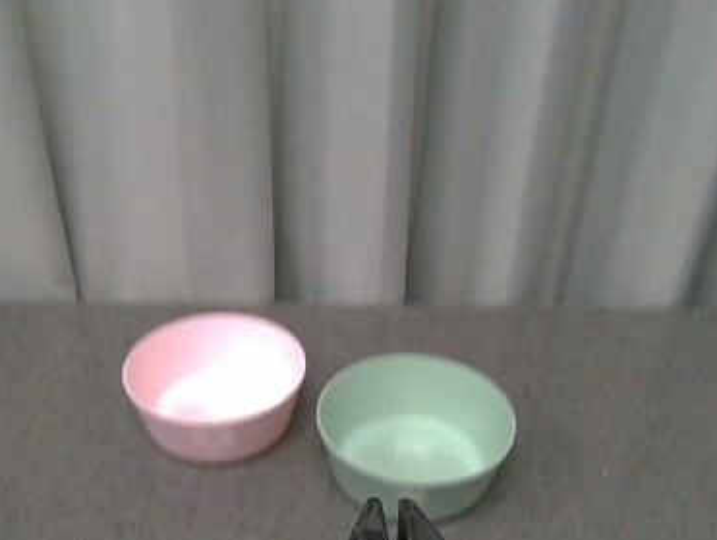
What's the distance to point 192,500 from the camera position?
0.460 m

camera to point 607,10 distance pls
0.558 m

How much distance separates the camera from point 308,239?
0.630 m

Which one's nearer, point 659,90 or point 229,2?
Point 229,2

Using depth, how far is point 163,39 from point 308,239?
0.189 m

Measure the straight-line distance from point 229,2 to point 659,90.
0.323 m

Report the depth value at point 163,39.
0.530 m

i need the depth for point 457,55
0.579 m

